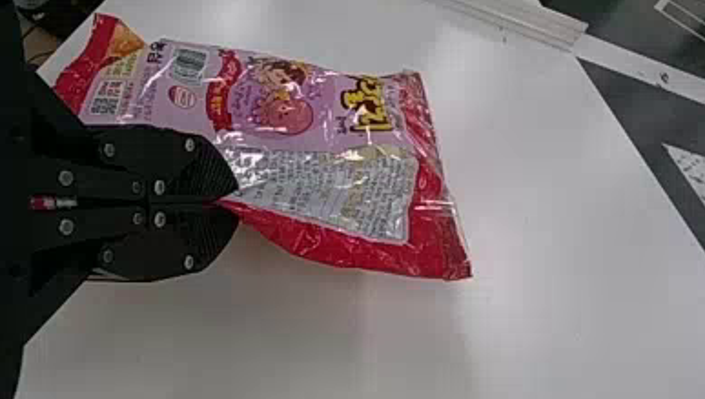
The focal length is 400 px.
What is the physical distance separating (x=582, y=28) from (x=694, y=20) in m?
6.276

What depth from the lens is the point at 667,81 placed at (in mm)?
3120

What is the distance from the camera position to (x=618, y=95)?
262.1 centimetres

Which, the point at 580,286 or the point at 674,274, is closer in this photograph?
the point at 580,286

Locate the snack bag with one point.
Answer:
(334, 217)

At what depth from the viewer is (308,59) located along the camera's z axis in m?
0.389

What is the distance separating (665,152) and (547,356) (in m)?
2.695

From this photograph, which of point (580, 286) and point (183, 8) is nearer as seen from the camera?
point (580, 286)

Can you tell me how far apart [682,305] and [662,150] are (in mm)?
2544

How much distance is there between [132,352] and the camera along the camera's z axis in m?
0.190

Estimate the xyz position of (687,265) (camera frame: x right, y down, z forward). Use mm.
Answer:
(313, 61, 359)

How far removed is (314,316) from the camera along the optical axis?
0.227m

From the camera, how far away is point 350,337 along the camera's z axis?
8.85 inches

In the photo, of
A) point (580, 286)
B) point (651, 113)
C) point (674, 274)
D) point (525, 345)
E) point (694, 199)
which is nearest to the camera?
point (525, 345)

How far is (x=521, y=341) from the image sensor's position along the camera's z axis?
0.255 m

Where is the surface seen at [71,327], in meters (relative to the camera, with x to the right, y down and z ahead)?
(-0.134, 0.061, 0.190)

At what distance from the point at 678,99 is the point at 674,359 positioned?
3.585 meters

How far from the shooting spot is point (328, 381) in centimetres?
20.6
